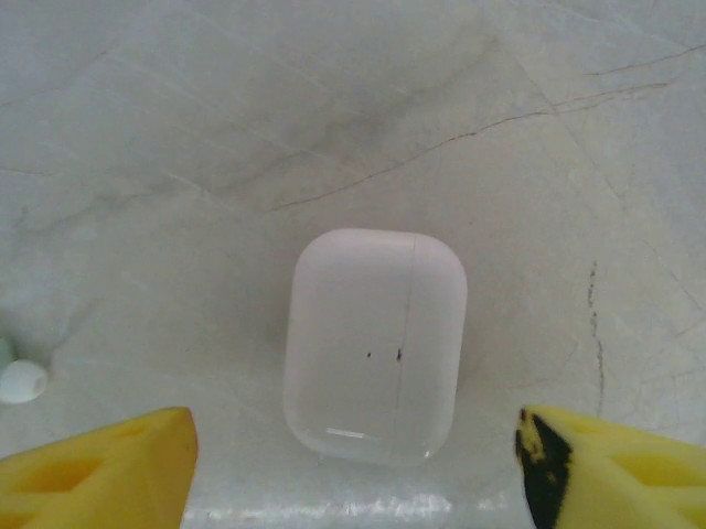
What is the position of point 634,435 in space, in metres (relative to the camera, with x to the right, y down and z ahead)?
(0.049, 0.029, 0.073)

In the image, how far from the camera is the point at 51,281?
13.4 cm

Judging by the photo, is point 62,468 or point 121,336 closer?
point 62,468

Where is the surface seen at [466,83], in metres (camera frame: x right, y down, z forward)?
(0.033, -0.051, 0.120)

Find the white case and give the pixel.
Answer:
[375, 343]

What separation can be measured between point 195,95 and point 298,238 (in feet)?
0.172

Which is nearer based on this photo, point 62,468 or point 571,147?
point 62,468

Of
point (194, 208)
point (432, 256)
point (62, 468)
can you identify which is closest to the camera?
point (62, 468)

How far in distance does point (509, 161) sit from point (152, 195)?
104mm

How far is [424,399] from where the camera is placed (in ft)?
0.350

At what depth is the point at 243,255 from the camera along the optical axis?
0.419 feet

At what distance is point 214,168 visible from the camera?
0.128m

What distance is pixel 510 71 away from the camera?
118mm

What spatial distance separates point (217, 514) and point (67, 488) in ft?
0.236

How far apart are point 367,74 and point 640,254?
90 mm

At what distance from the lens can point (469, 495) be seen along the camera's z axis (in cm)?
12.3

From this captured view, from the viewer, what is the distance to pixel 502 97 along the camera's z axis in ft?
0.389

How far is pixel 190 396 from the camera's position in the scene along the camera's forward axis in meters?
0.131
